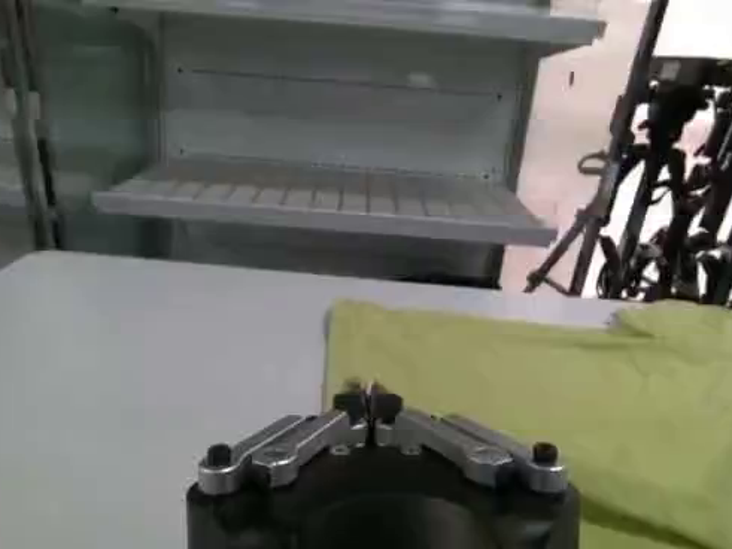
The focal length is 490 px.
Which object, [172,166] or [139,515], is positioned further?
[172,166]

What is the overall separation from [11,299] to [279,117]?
0.910 metres

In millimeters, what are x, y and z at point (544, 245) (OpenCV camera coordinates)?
(346, -56, 980)

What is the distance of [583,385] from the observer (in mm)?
386

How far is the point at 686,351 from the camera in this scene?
452mm

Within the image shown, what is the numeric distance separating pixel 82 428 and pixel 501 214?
907 millimetres

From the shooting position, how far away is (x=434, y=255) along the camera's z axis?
1331 mm

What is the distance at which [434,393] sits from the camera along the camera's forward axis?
356 millimetres

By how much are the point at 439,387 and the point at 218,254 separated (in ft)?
3.446

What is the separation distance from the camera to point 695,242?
3.667ft

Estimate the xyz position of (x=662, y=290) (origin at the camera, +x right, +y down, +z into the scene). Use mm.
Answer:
(644, 34, 1105)

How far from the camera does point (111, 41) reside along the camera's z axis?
3.196 feet

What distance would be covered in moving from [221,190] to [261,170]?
192 mm

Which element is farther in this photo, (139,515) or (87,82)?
(87,82)

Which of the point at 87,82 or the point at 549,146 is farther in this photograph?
the point at 549,146

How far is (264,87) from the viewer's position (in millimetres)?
1192

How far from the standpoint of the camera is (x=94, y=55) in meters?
0.912

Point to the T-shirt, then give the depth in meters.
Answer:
[574, 388], 0.380 meters
